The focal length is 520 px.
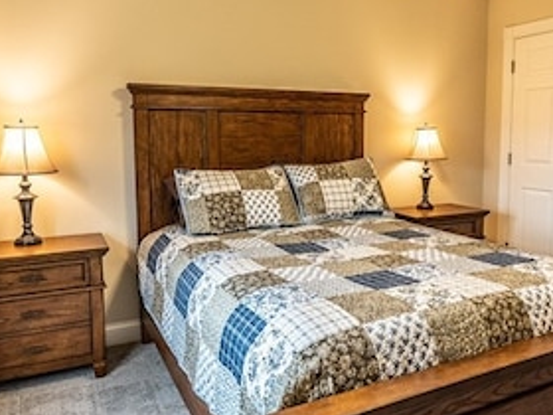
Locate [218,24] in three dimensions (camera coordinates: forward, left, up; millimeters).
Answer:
(3372, 366, 1196)

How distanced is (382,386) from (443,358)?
258mm

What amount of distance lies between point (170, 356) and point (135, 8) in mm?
2028

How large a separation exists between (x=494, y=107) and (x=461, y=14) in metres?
0.83

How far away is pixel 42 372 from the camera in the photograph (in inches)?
111

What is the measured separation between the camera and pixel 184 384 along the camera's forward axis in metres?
2.43

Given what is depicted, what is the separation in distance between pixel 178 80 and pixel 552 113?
2.75 m

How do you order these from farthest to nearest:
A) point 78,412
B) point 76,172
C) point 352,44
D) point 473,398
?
point 352,44
point 76,172
point 78,412
point 473,398

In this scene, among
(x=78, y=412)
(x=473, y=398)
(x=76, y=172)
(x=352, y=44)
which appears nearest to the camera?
(x=473, y=398)

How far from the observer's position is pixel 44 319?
109 inches

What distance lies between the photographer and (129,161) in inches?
129

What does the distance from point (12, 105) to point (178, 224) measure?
1.13 m

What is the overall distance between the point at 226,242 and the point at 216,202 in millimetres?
316

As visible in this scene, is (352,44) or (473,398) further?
(352,44)

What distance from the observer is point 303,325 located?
153 centimetres

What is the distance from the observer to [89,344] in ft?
9.41

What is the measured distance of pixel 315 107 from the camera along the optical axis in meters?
3.62

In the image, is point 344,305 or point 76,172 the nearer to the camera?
point 344,305

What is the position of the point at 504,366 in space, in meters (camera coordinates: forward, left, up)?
(1.54, -0.69, -0.47)

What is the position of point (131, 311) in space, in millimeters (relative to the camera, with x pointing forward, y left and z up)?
(3391, 894, -641)

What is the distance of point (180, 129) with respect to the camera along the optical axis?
10.8ft

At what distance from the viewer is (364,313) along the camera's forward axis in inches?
63.3
